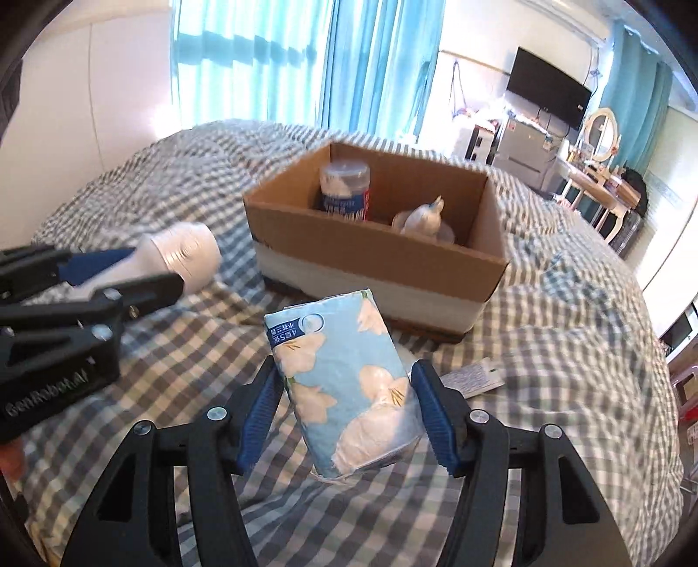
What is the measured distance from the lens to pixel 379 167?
32.0cm

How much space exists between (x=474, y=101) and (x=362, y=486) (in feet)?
7.712

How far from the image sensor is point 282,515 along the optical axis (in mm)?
116

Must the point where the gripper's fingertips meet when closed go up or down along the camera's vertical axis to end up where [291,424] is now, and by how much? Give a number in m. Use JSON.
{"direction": "down", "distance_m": 0.065}

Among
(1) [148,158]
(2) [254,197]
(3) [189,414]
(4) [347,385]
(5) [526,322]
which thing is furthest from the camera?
(1) [148,158]

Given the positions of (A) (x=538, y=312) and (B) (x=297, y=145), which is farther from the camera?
(B) (x=297, y=145)

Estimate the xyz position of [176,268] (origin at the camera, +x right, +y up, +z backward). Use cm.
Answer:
(-8.9, 1.3, -11.9)

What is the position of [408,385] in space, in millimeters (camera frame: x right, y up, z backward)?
(23, -36, -99)

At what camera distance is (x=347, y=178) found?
0.296m

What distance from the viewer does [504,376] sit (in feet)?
0.589

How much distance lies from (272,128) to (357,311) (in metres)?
0.696

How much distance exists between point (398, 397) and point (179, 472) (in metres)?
0.155

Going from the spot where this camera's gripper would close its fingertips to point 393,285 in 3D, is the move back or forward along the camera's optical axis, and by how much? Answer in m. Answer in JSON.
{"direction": "forward", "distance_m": 0.080}

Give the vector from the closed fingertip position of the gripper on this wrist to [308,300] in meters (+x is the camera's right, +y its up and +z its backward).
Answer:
(-0.041, 0.029, -0.134)

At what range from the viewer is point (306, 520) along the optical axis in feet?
0.346

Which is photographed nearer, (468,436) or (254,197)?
(468,436)

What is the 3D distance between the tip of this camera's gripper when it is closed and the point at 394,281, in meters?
0.097

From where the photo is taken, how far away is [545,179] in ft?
5.091

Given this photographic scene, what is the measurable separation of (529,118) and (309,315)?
7.852 feet

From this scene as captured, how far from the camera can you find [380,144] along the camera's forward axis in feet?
1.877

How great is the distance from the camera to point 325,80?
1.714 metres

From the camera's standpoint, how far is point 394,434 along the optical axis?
0.085 metres

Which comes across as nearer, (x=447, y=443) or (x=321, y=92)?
(x=447, y=443)

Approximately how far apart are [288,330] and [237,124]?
0.642 metres

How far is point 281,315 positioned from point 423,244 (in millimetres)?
113

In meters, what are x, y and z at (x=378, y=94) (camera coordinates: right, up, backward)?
(0.245, 1.641, -1.777)

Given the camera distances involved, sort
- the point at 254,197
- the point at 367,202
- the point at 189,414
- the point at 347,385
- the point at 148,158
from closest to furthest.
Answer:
1. the point at 347,385
2. the point at 189,414
3. the point at 254,197
4. the point at 367,202
5. the point at 148,158
